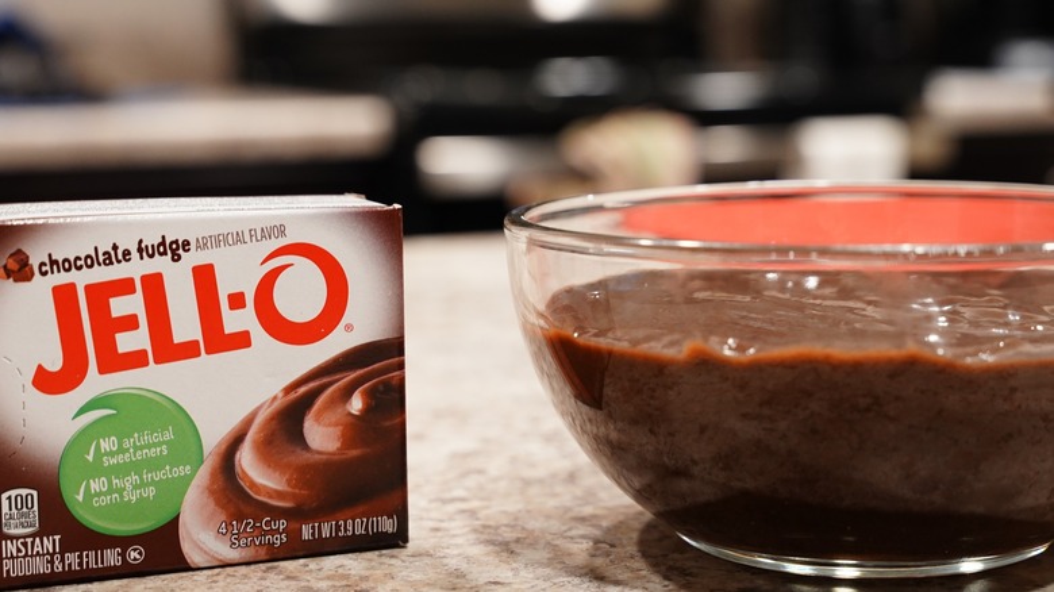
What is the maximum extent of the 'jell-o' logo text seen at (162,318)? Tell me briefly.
Around 7.2cm, longest side.
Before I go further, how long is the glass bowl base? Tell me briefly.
Probably 8.2cm.
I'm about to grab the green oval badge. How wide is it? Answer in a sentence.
I'd say 3.1cm.
